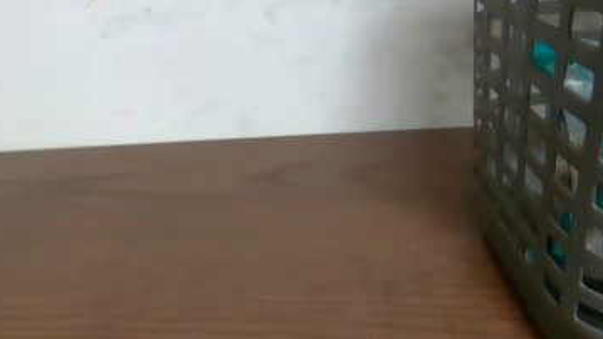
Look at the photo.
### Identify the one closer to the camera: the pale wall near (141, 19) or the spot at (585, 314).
The spot at (585, 314) is closer.

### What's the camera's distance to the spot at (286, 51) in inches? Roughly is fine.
Approximately 23 inches.

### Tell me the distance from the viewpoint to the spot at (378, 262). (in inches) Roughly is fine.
Depth: 16 inches.

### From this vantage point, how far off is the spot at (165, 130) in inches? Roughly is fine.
That's 24 inches.

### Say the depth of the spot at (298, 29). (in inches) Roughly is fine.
Maybe 23 inches.

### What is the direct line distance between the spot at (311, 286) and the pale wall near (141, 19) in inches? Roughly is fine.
14 inches

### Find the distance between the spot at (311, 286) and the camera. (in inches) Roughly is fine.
Looks like 15 inches.

